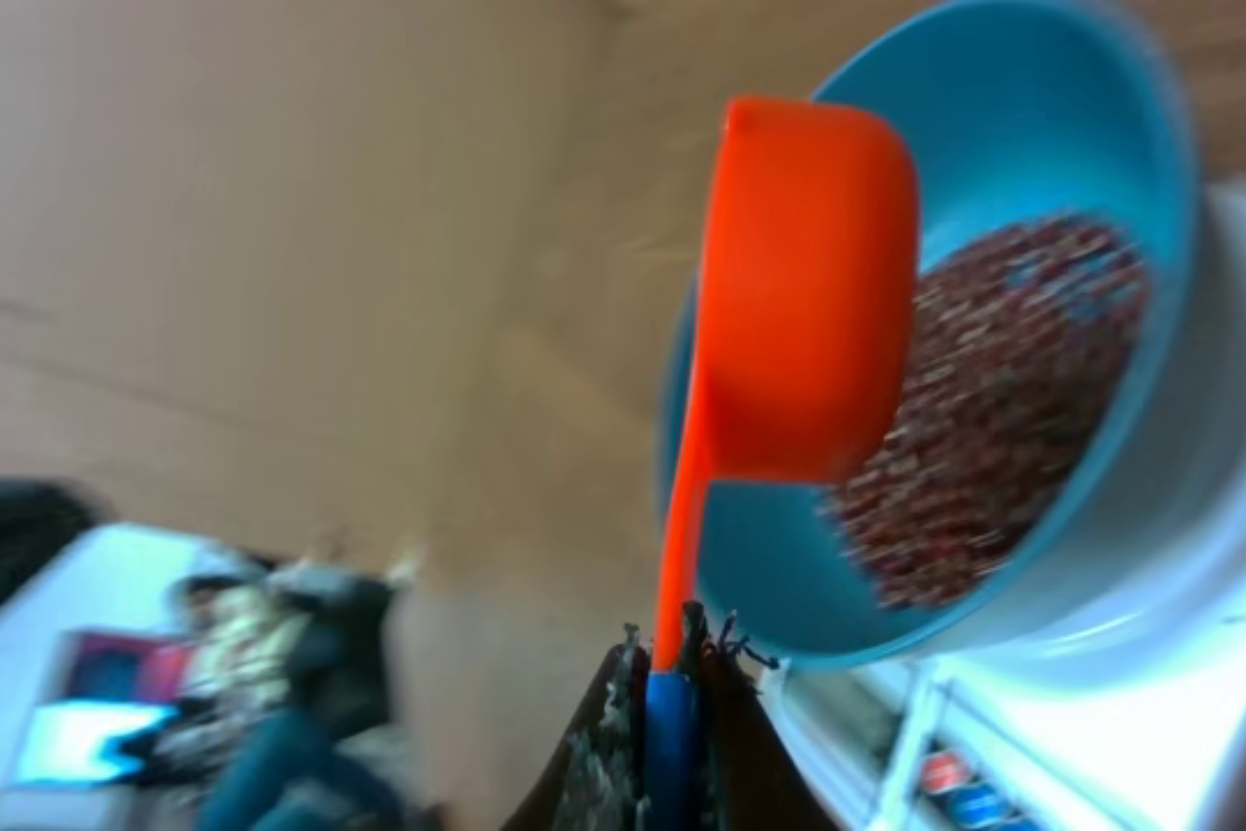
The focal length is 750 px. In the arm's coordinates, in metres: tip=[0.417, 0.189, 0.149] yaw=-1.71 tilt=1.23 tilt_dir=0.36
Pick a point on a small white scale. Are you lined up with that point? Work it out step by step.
Small white scale: pixel (1117, 714)
Going straight down, the gripper lands at: (1190, 768)
Gap right in the image ≈ -0.012 m
Gap up in the image ≈ 0.012 m
Image right, in the arm's axes = (cos(yaw), sin(yaw)) = (cos(-1.71), sin(-1.71)) = (-0.139, -0.990)
Image up, in the arm's axes = (-sin(yaw), cos(yaw)) = (0.990, -0.139)
Move = gap right * image right + gap up * image up = -0.012 * (-0.139, -0.990) + 0.012 * (0.990, -0.139) = (0.014, 0.010) m
New position = tip + move = (0.417, 0.189) + (0.014, 0.010) = (0.431, 0.199) m
Length of the move = sqrt(0.014^2 + 0.010^2) = 0.017 m
Lined up (within 0.02 m)? 0.017 < 0.02, so yes
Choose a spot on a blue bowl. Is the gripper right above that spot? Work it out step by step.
Blue bowl: pixel (1025, 91)
Going straight down, the gripper lands at: (1190, 768)
Gap right in the image ≈ 0.034 m (measured parallel to the ground, though from here the point appears left of the landing spot)
Gap up in the image ≈ 0.151 m
Image right, in the arm's axes = (cos(yaw), sin(yaw)) = (cos(-1.71), sin(-1.71)) = (-0.139, -0.990)
Image up, in the arm's axes = (-sin(yaw), cos(yaw)) = (0.990, -0.139)
Move = gap right * image right + gap up * image up = 0.034 * (-0.139, -0.990) + 0.151 * (0.990, -0.139) = (0.145, -0.055) m
New position = tip + move = (0.417, 0.189) + (0.145, -0.055) = (0.562, 0.134) m
Length of the move = sqrt(0.145^2 + (-0.055)^2) = 0.155 m
Lined up (within 0.02 m)? 0.155 >= 0.02, so no
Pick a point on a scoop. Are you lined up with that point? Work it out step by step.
Scoop: pixel (808, 264)
Going straight down, the gripper lands at: (1190, 768)
Gap right in the image ≈ 0.030 m (measured parallel to the ground, though from here the point appears left of the landing spot)
Gap up in the image ≈ 0.049 m
Image right, in the arm's axes = (cos(yaw), sin(yaw)) = (cos(-1.71), sin(-1.71)) = (-0.139, -0.990)
Image up, in the arm's axes = (-sin(yaw), cos(yaw)) = (0.990, -0.139)
Move = gap right * image right + gap up * image up = 0.030 * (-0.139, -0.990) + 0.049 * (0.990, -0.139) = (0.044, -0.037) m
New position = tip + move = (0.417, 0.189) + (0.044, -0.037) = (0.461, 0.152) m
Length of the move = sqrt(0.044^2 + (-0.037)^2) = 0.057 m
Lined up (within 0.02 m)? 0.057 >= 0.02, so no
